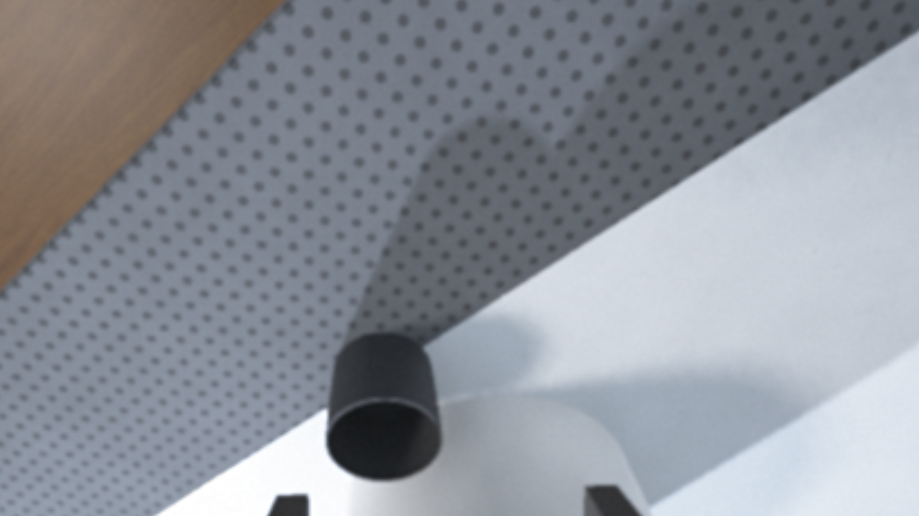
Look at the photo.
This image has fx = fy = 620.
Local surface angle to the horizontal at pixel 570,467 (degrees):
89
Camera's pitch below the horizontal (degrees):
60
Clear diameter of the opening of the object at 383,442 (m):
0.05
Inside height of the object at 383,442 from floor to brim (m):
0.04
